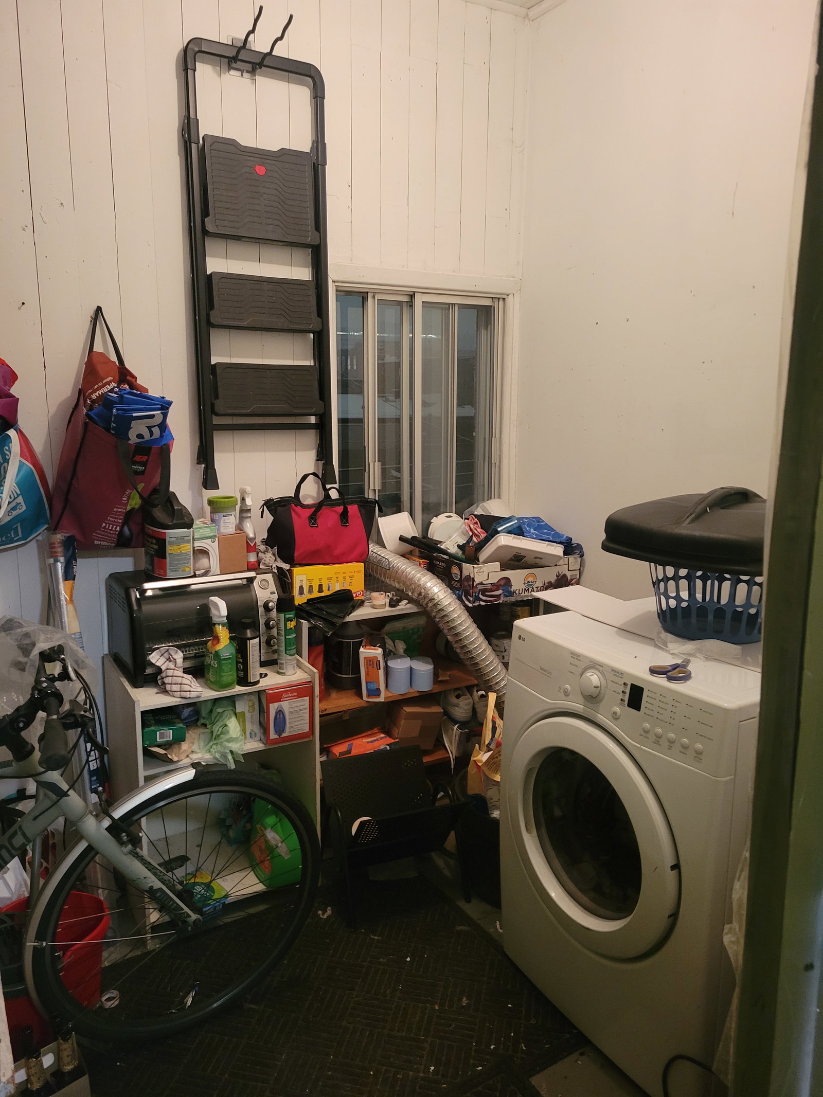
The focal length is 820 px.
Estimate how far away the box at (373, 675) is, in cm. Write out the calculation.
Opposite edges: (371, 645), (373, 701)
Physical span ≈ 18.5 cm
Span in the image = √((373 − 371)² + (701 − 645)²) = 56 px
Distance from the camera = focal length × physical span / span in the image = 820 × 18.5 / 56 = 270.9 cm
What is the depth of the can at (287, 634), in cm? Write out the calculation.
Opposite edges: (285, 594), (287, 675)
Physical span ≈ 24.2 cm
Span in the image = √((287 − 285)² + (675 − 594)²) = 81 px
Distance from the camera = focal length × physical span / span in the image = 820 × 24.2 / 81 = 245.0 cm
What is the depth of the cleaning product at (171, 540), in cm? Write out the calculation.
Opposite edges: (169, 491), (172, 578)
Physical span ≈ 26.5 cm
Span in the image = √((172 − 169)² + (578 − 491)²) = 87 px
Distance from the camera = focal length × physical span / span in the image = 820 × 26.5 / 87 = 249.8 cm
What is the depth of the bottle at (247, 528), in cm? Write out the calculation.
Opposite edges: (242, 487), (251, 570)
Physical span ≈ 27.4 cm
Span in the image = √((251 − 242)² + (570 − 487)²) = 83 px
Distance from the camera = focal length × physical span / span in the image = 820 × 27.4 / 83 = 270.7 cm
